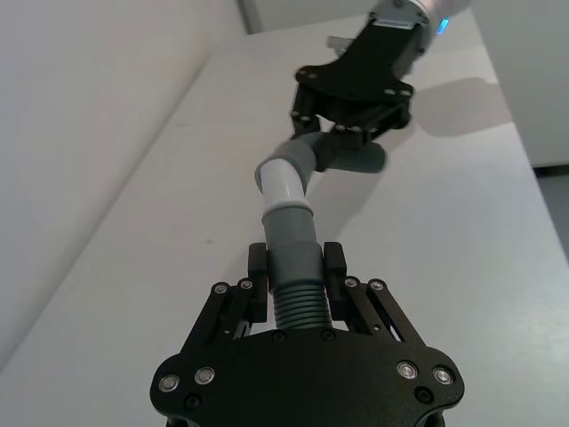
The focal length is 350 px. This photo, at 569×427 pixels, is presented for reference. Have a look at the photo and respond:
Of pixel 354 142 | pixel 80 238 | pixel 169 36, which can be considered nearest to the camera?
pixel 354 142

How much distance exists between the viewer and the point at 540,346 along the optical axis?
0.865ft

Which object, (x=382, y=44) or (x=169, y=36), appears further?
(x=169, y=36)

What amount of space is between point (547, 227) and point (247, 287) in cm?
31.4

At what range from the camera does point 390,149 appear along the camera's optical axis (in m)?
0.432

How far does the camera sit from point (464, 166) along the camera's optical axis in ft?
1.282

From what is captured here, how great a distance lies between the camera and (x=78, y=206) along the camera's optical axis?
0.458m

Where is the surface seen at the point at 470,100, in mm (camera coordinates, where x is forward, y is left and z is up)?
(461, -249, 153)

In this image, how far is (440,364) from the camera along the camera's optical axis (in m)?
0.105

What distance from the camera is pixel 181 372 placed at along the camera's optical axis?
0.106 metres

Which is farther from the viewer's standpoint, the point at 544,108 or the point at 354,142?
the point at 544,108

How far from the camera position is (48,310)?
0.383m

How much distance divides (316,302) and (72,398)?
11.01 inches

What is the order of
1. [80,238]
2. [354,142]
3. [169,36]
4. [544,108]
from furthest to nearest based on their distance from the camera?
[544,108]
[169,36]
[80,238]
[354,142]

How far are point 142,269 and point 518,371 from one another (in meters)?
0.362

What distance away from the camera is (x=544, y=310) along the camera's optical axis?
0.279 meters

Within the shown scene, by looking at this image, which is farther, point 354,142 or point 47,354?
point 47,354

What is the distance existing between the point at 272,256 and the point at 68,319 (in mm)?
313

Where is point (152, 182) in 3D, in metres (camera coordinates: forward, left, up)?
(0.492, 0.185, 0.045)

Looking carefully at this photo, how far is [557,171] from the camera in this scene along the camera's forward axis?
46.32 inches

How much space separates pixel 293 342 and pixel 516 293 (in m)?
0.264

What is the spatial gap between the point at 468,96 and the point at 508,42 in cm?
58.2

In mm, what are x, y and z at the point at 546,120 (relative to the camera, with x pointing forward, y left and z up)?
(1006, -763, 274)
